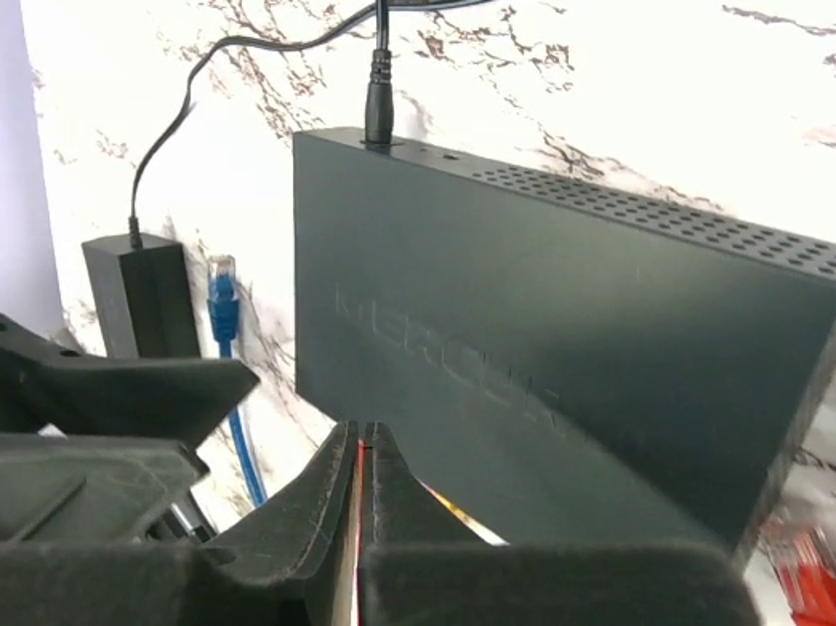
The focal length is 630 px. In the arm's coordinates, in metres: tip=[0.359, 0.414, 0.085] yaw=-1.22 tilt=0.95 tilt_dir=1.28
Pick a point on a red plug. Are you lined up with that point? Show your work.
Red plug: at (827, 586)
Where the gripper would land if lowered straight down: (473, 390)
Offset right in the image ≈ 0.086 m
Offset up in the image ≈ -0.024 m
Image right, in the arm's axes = (cos(yaw), sin(yaw)) = (cos(-1.22), sin(-1.22)) = (0.344, -0.939)
Image up, in the arm's axes = (-sin(yaw), cos(yaw)) = (0.939, 0.344)
Move = offset right * image right + offset up * image up = 0.086 * (0.344, -0.939) + (-0.024) * (0.939, 0.344) = (0.007, -0.089) m
Goal = tip + move = (0.359, 0.414) + (0.007, -0.089) = (0.366, 0.325) m
Distance to move = sqrt(0.007^2 + (-0.089)^2) = 0.089 m
Lined up (within 0.02 m)? 0.089 >= 0.02, so no
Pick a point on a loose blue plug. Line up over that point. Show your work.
Loose blue plug: at (223, 276)
Where the gripper would land if lowered straight down: (473, 390)
Offset right in the image ≈ -0.174 m
Offset up in the image ≈ 0.000 m
Image right, in the arm's axes = (cos(yaw), sin(yaw)) = (cos(-1.22), sin(-1.22)) = (0.344, -0.939)
Image up, in the arm's axes = (-sin(yaw), cos(yaw)) = (0.939, 0.344)
Move = offset right * image right + offset up * image up = -0.174 * (0.344, -0.939) + 0.000 * (0.939, 0.344) = (-0.060, 0.163) m
Goal = tip + move = (0.359, 0.414) + (-0.060, 0.163) = (0.299, 0.577) m
Distance to move = sqrt((-0.060)^2 + 0.163^2) = 0.174 m
Lined up to begin with (within 0.02 m)? 0.174 >= 0.02, so no
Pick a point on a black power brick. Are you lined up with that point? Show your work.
Black power brick: at (143, 292)
Where the gripper would land if lowered straight down: (473, 390)
Offset right in the image ≈ -0.224 m
Offset up in the image ≈ -0.014 m (as if seen from straight overhead; perspective puts the point's pixel above the landing spot)
Image right, in the arm's axes = (cos(yaw), sin(yaw)) = (cos(-1.22), sin(-1.22)) = (0.344, -0.939)
Image up, in the arm's axes = (-sin(yaw), cos(yaw)) = (0.939, 0.344)
Move = offset right * image right + offset up * image up = -0.224 * (0.344, -0.939) + (-0.014) * (0.939, 0.344) = (-0.090, 0.206) m
Goal = tip + move = (0.359, 0.414) + (-0.090, 0.206) = (0.269, 0.620) m
Distance to move = sqrt((-0.090)^2 + 0.206^2) = 0.225 m
Lined up (within 0.02 m)? 0.225 >= 0.02, so no
